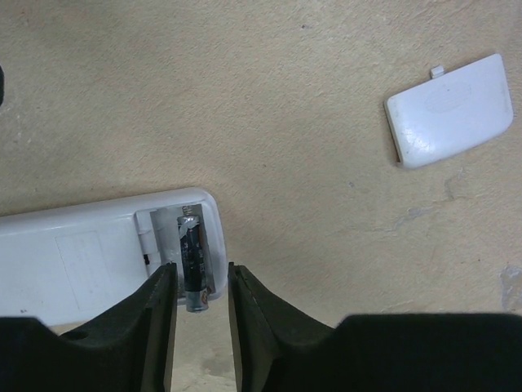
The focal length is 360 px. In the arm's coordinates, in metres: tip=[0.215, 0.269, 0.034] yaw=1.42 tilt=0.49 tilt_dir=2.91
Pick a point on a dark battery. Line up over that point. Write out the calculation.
Dark battery: pixel (188, 222)
Going straight down, the gripper lands at: (203, 263)
Offset right in the picture ≈ -0.006 m
Offset up in the picture ≈ 0.016 m
Picture right, in the arm's axes = (cos(yaw), sin(yaw)) = (cos(1.42), sin(1.42)) = (0.150, 0.989)
Picture up, in the arm's axes = (-sin(yaw), cos(yaw)) = (-0.989, 0.150)
Move = offset right · picture right + offset up · picture up = -0.006 · (0.150, 0.989) + 0.016 · (-0.989, 0.150) = (-0.017, -0.004) m
New position = tip + move = (0.215, 0.269) + (-0.017, -0.004) = (0.198, 0.265) m
Distance to move = √((-0.017)² + (-0.004)²) = 0.017 m
Already lined up (within 0.02 m)? 0.017 < 0.02, so yes
